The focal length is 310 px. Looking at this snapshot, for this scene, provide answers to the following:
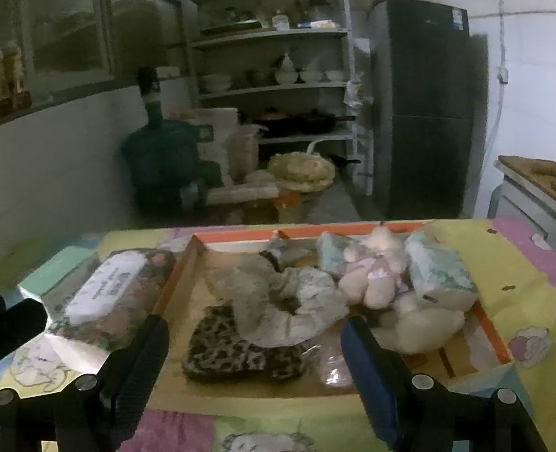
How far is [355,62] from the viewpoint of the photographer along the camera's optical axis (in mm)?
1957

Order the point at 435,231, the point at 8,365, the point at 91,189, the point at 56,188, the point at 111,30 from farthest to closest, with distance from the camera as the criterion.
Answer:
the point at 111,30
the point at 91,189
the point at 56,188
the point at 435,231
the point at 8,365

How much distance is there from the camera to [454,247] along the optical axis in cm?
37.0

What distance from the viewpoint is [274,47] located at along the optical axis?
1888mm

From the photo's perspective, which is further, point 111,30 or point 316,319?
point 111,30

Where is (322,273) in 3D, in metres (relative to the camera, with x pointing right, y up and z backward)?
(0.041, -0.043, -0.276)

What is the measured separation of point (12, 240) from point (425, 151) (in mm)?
2077

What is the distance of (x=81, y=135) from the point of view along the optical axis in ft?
2.409

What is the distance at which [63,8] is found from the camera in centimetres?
64.6

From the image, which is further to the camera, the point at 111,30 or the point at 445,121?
the point at 445,121

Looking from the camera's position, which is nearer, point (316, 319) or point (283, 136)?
point (316, 319)

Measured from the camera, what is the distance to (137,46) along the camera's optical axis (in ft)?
4.074

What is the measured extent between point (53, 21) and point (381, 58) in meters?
1.778

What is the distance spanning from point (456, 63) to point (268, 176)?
1.417m

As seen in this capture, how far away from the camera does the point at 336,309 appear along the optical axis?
9.03 inches

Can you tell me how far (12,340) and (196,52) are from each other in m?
2.069

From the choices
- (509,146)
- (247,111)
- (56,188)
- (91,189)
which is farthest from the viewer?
(247,111)

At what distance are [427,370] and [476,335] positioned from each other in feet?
0.201

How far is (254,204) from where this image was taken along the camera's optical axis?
1047 millimetres

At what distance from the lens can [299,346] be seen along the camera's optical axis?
0.756 ft

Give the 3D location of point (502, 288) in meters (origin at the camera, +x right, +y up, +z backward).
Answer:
(0.263, -0.068, -0.282)

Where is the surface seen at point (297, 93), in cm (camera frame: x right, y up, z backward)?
(14.8, 94.3, -203.3)

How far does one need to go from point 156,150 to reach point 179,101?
0.792 meters
